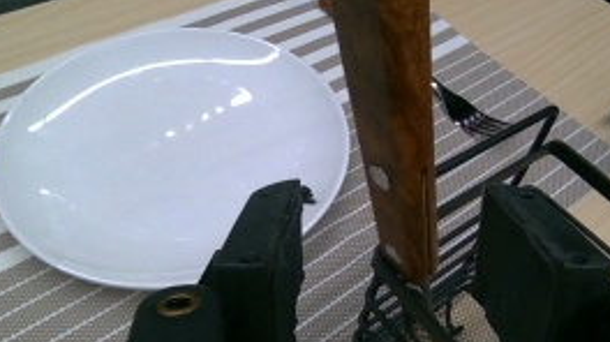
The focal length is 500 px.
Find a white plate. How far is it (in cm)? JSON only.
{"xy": [183, 116], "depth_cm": 31.8}
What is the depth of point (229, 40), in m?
0.347
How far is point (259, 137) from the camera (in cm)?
31.4
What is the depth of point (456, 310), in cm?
26.0
